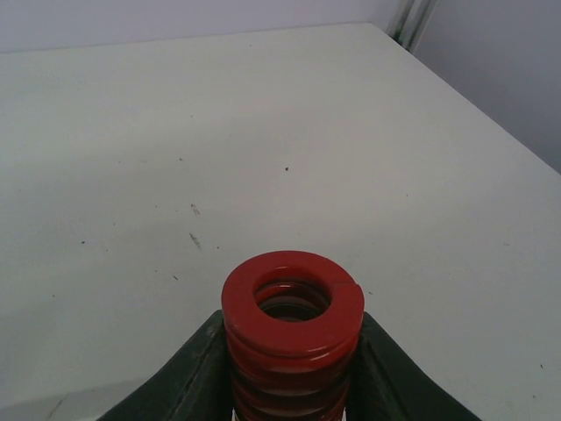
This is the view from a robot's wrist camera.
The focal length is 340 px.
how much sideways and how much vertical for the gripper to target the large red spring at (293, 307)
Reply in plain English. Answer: Needs 3 millimetres to the right and 6 millimetres up to point at the large red spring.
